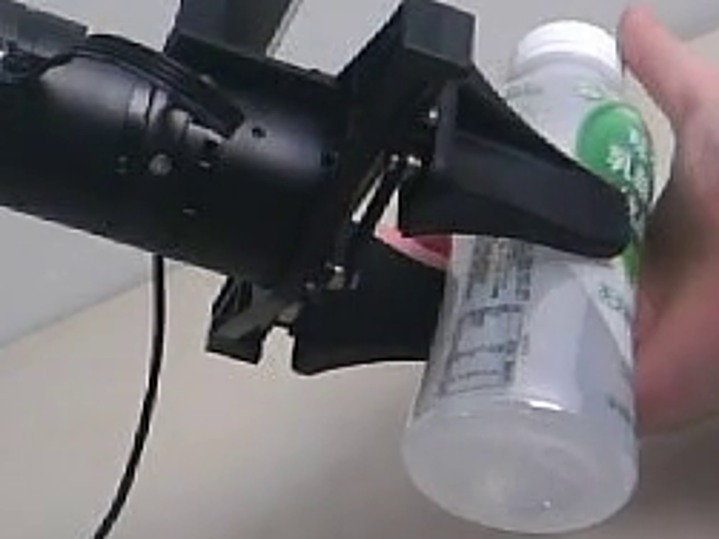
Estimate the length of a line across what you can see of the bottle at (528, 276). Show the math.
True size ≈ 5.2 cm
Edge pixels: (447, 272), (633, 282)
Apparent size = √((633 − 447)² + (282 − 272)²) = 186 px
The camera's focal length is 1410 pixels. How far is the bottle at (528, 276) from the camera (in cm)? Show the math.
Depth = focal length × true size / apparent size = 1410 × 5.2 / 186 = 39.4 cm
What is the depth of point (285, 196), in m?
0.387
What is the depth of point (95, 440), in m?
0.764
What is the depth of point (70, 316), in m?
0.932
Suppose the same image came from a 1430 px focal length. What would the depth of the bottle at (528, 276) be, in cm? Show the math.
Depth = focal length × true size / apparent size = 1430 × 5.2 / 186 = 40.0 cm
